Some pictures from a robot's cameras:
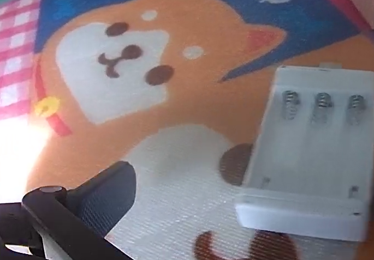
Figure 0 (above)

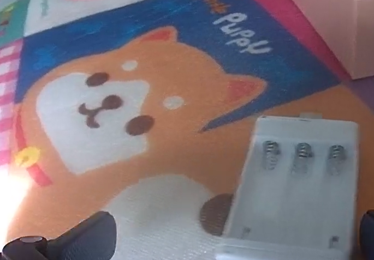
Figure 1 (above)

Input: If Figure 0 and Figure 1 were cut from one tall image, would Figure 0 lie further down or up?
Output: down
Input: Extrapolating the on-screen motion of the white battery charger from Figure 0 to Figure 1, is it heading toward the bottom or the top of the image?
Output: the bottom
